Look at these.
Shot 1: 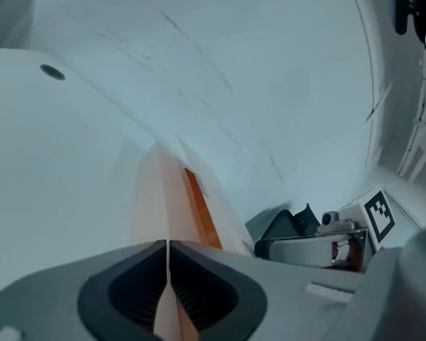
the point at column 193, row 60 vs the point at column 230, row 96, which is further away The point at column 230, row 96 sits farther back.
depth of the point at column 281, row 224 Looks like 101.2 centimetres.
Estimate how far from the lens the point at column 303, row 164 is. Depth: 94.0 centimetres.
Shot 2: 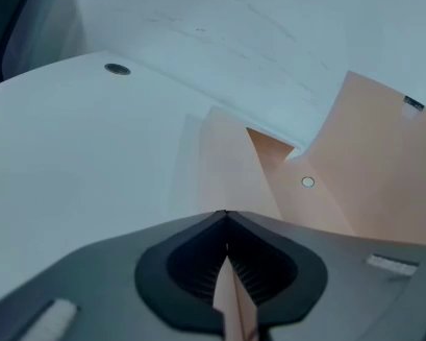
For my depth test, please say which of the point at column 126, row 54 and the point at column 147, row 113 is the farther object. Looks like the point at column 126, row 54.
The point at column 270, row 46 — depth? 37.8 centimetres.
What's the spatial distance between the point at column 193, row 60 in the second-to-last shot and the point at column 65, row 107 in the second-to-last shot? Somewhere around 39.6 centimetres.
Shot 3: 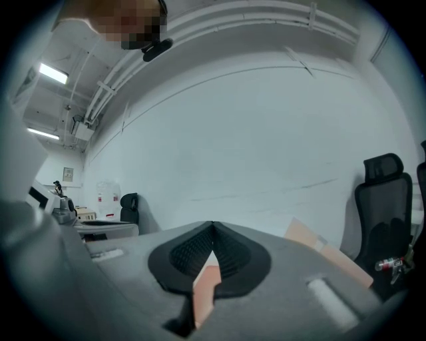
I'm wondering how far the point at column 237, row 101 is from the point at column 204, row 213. Somewhere around 88.0 centimetres.
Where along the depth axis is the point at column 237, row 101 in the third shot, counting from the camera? Somewhere near 69.9 centimetres.
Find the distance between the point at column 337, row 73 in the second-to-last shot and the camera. About 42.6 centimetres from the camera.
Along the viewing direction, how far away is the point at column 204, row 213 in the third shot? About 66.0 centimetres.
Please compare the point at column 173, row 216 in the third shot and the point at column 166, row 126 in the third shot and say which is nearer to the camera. The point at column 173, row 216 in the third shot is nearer.
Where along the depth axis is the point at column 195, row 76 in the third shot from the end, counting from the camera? I'd estimate 44.5 centimetres.
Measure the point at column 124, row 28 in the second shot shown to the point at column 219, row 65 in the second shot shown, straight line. Somewhere around 32.8 centimetres.
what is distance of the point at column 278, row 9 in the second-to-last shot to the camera 29.0 centimetres from the camera.
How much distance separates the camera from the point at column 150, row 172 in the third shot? The point at column 150, row 172 in the third shot sits about 86.7 centimetres away.
